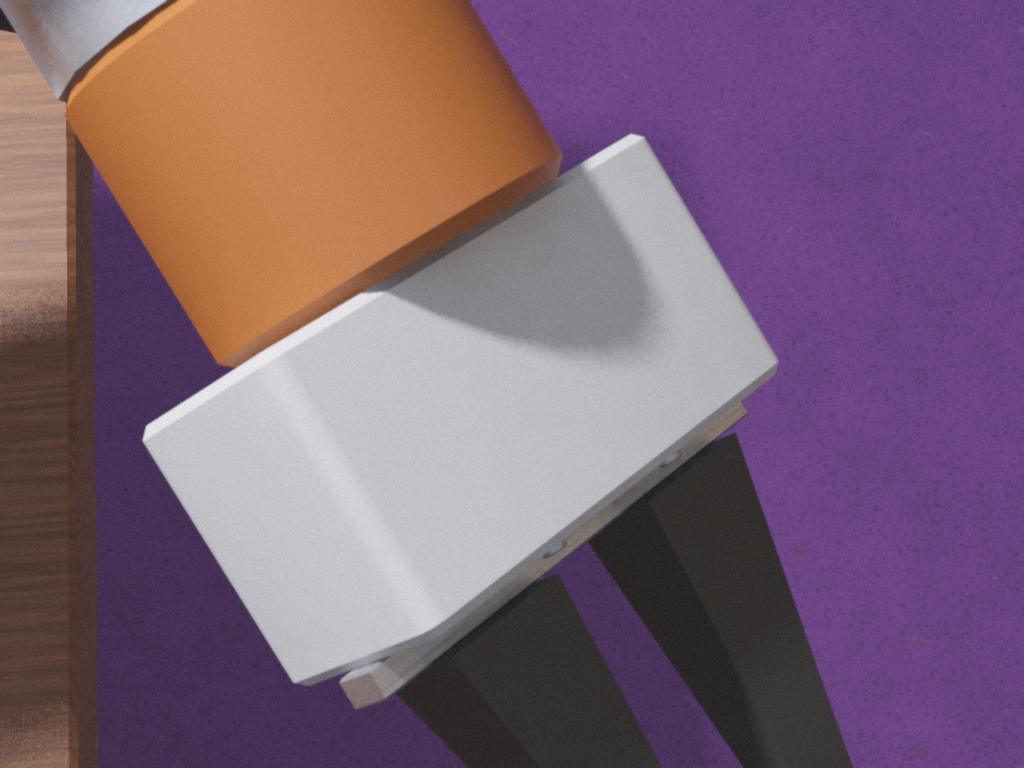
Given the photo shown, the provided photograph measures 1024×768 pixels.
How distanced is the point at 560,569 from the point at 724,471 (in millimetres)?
772

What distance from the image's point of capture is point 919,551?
116.4 centimetres

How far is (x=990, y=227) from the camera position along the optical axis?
4.032ft

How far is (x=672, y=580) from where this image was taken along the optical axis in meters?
0.382

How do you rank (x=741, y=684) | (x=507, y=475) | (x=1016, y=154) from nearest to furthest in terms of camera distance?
(x=507, y=475) → (x=741, y=684) → (x=1016, y=154)

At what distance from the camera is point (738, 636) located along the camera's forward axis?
38.3 centimetres

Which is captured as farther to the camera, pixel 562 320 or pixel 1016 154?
pixel 1016 154

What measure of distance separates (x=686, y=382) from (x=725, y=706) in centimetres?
6.3

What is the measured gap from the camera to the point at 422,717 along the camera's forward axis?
0.357 meters

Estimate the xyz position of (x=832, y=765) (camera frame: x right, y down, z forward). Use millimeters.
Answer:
(61, 72, 391)

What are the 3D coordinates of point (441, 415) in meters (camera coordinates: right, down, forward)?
(-0.012, 0.005, 0.339)

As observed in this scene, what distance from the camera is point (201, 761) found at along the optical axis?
1121 millimetres

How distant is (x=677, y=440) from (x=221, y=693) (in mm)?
804

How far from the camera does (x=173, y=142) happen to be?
1.116 feet

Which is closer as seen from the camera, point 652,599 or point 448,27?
point 448,27

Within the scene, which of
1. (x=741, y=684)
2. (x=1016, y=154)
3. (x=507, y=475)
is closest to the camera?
(x=507, y=475)

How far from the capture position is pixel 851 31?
50.00 inches

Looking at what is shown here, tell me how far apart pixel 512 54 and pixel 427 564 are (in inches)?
37.88

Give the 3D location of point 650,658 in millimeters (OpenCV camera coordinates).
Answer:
(76, 152, 1142)

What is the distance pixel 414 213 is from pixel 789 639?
0.381ft

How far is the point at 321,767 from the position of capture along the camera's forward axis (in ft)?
3.677

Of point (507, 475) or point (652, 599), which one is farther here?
point (652, 599)

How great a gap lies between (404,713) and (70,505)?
2.097 feet
